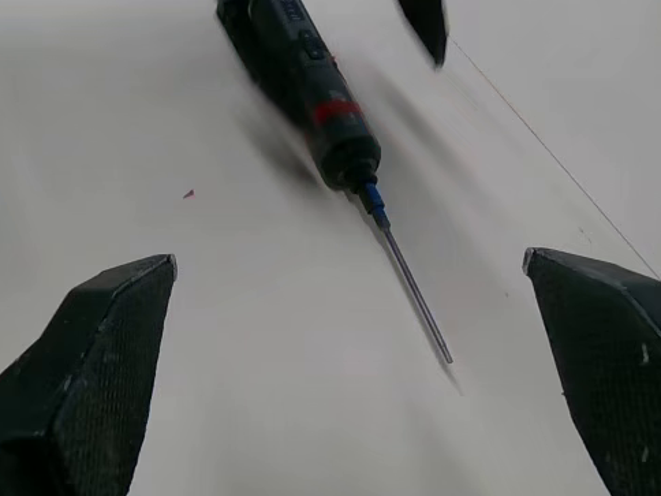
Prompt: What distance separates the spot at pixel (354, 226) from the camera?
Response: 299 mm

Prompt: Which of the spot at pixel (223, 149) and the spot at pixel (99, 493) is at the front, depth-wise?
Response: the spot at pixel (99, 493)

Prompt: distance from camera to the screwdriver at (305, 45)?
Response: 288 mm

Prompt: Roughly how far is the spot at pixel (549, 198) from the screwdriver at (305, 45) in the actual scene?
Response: 176 mm

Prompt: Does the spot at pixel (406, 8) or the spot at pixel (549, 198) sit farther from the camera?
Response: the spot at pixel (549, 198)

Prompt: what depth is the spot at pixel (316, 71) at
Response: 288 mm

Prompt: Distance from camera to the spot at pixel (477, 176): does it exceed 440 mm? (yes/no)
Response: no

